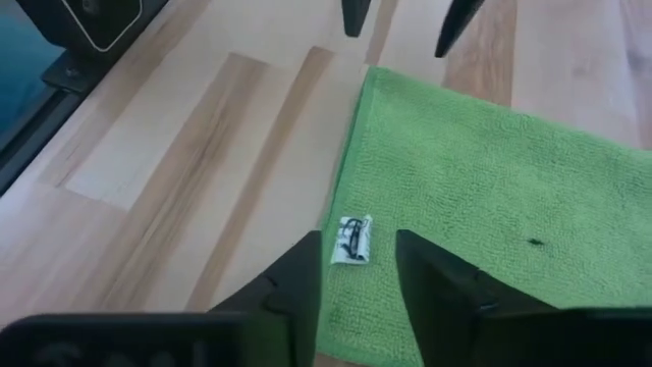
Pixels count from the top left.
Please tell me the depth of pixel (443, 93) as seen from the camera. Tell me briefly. The camera is 21 centimeters from pixel (443, 93).
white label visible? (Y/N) Y
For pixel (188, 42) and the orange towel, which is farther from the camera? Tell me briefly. I don't see the orange towel anywhere in the frame.
